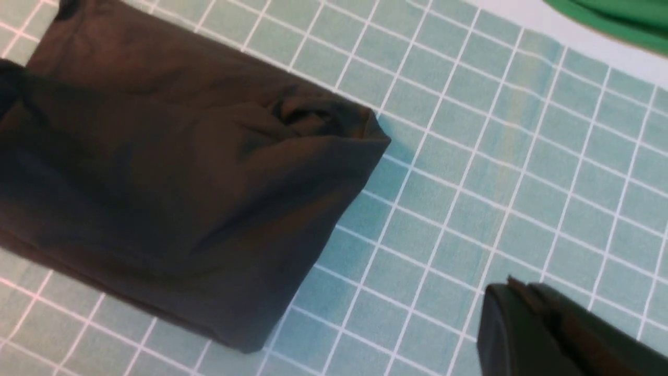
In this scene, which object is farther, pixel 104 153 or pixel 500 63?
pixel 500 63

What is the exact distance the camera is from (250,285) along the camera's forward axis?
0.369m

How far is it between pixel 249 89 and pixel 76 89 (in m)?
0.150

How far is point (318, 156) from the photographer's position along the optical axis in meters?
0.381

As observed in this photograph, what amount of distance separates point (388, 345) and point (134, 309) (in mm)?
210

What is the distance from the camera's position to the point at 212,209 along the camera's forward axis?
14.94 inches

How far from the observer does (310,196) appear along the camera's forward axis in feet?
1.258

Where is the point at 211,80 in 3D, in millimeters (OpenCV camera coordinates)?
(-120, -105, 429)

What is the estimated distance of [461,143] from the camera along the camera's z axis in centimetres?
43.7

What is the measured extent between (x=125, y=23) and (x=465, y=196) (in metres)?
0.349

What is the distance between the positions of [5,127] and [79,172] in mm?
70

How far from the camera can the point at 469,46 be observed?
1.504ft

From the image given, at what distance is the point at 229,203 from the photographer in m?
0.378

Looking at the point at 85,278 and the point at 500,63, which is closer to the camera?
the point at 85,278

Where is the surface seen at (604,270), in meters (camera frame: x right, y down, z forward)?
(0.230, 0.065, 0.421)

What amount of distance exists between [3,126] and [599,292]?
523mm

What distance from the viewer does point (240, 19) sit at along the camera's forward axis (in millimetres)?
448

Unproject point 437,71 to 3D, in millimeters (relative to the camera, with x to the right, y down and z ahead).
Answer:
(89, -119, 451)

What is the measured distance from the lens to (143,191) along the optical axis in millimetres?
390

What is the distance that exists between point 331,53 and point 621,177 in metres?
0.292
